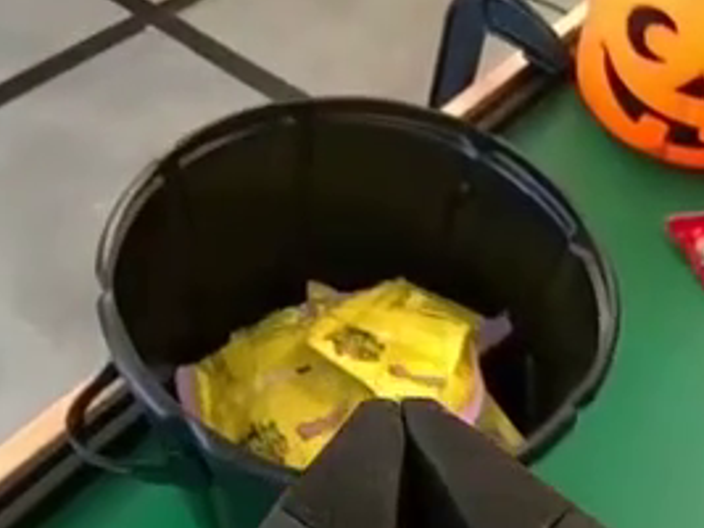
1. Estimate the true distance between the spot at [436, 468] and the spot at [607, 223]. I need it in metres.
0.447 metres.
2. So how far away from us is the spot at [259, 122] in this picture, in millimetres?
343 millimetres.
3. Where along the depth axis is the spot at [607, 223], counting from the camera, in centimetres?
50.5 centimetres.
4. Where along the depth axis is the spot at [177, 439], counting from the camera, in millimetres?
251 millimetres.
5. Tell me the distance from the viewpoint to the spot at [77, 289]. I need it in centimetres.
153.4 centimetres.
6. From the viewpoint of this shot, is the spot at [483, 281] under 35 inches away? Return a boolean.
True
